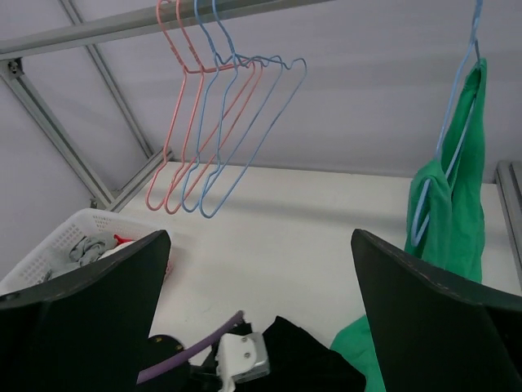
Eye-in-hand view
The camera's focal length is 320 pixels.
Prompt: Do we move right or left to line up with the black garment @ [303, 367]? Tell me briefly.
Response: Relative to my fingers, the black garment @ [303, 367] is on my right.

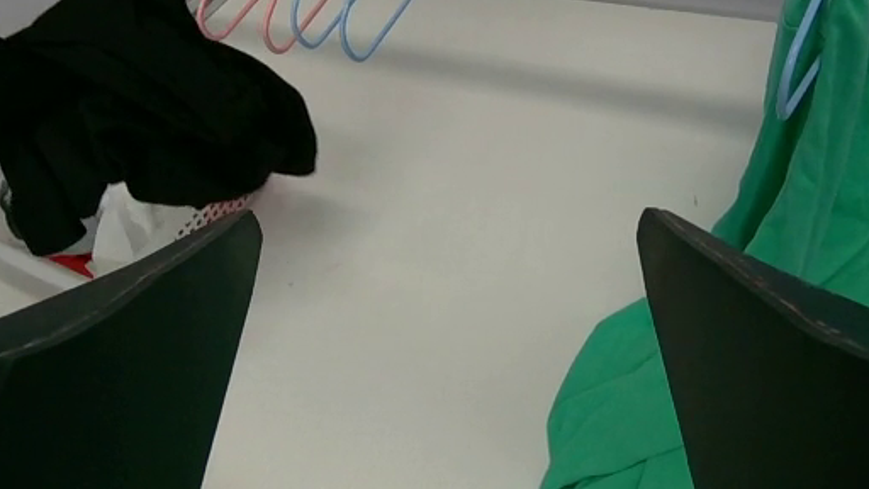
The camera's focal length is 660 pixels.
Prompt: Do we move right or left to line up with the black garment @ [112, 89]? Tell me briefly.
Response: Relative to my fingers, the black garment @ [112, 89] is on my left.

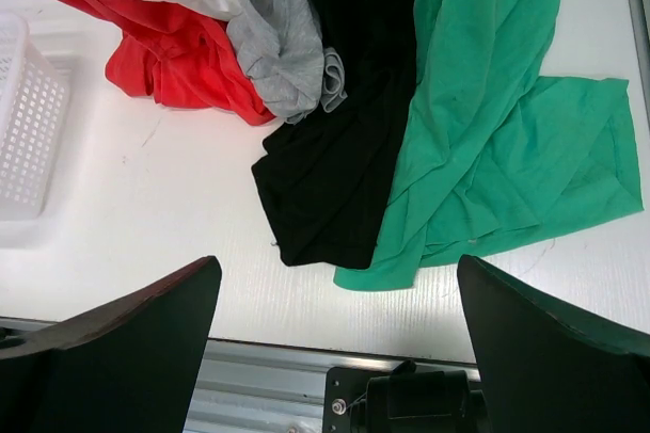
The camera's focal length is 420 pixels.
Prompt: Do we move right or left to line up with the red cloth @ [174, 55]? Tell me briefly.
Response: Relative to my fingers, the red cloth @ [174, 55] is on my left.

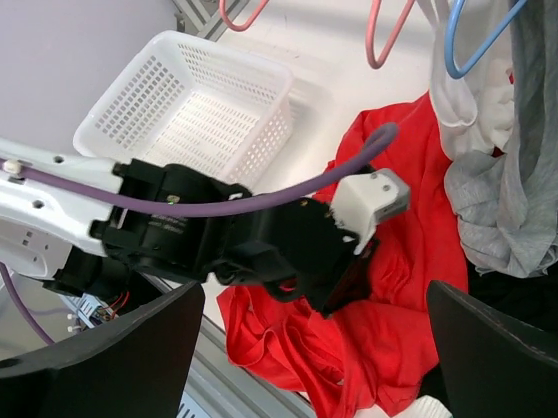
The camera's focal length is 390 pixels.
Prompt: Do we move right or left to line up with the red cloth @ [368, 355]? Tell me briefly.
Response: Relative to my fingers, the red cloth @ [368, 355] is on my right.

